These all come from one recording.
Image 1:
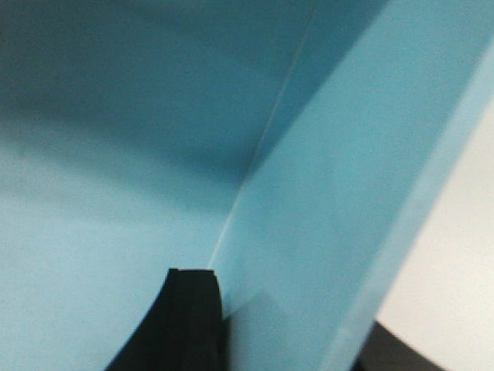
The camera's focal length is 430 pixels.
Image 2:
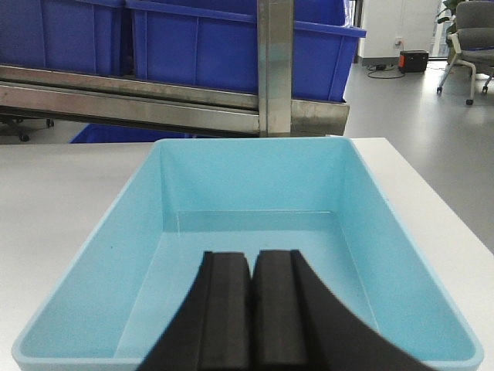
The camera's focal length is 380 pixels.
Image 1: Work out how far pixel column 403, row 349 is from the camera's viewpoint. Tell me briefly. Estimated at 7.8 centimetres.
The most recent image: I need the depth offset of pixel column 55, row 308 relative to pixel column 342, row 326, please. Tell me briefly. Pixel column 55, row 308 is 15.7 centimetres farther back.
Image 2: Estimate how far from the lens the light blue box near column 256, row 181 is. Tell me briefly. 49.1 centimetres from the camera.
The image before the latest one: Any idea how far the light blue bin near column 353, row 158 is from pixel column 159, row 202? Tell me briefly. About 9.6 centimetres apart.
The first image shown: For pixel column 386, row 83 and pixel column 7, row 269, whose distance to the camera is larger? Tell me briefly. Pixel column 7, row 269, it's more distant.
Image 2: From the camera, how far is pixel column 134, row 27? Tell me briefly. That's 78.3 centimetres.
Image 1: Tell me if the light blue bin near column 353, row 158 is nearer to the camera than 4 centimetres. Nope.
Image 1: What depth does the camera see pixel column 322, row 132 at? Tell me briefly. Pixel column 322, row 132 sits about 10.0 centimetres away.
